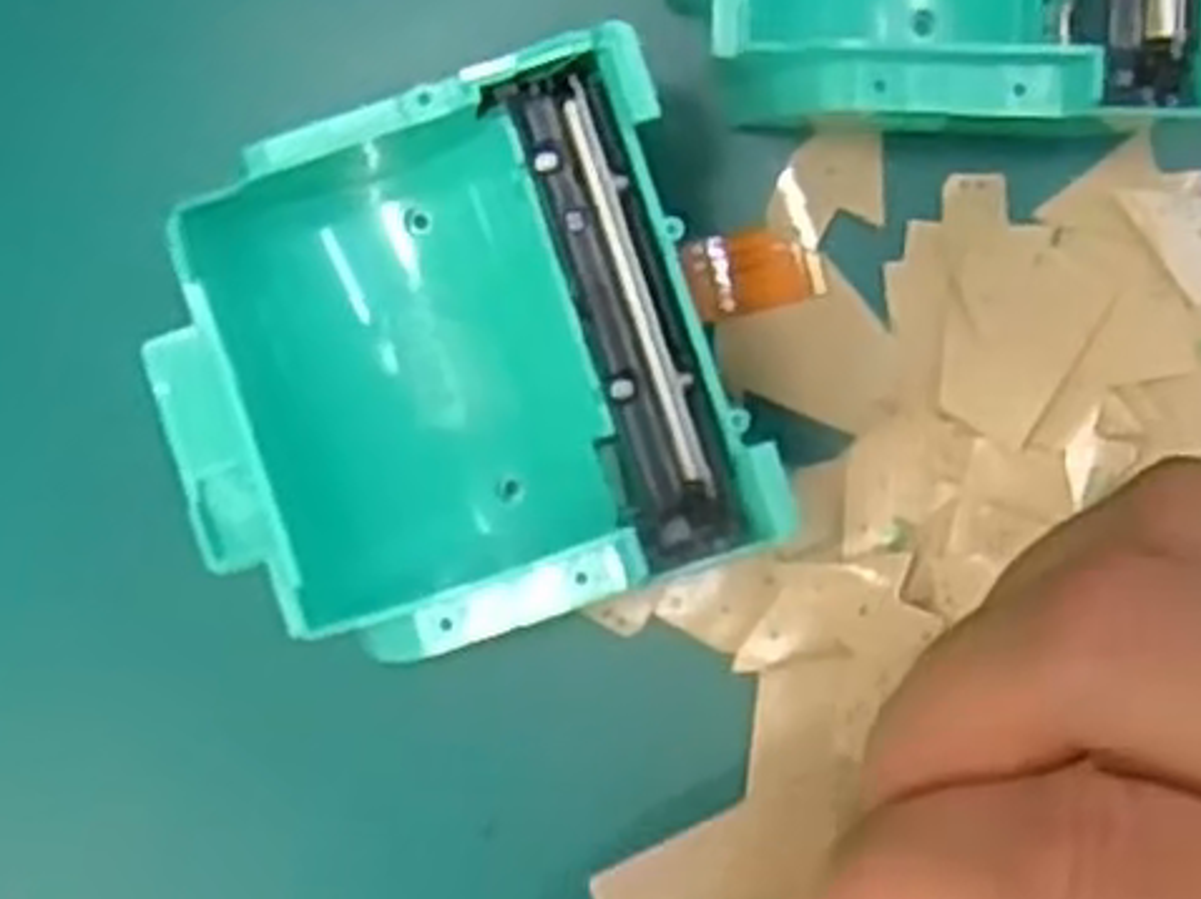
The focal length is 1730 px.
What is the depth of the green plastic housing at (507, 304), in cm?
24.7
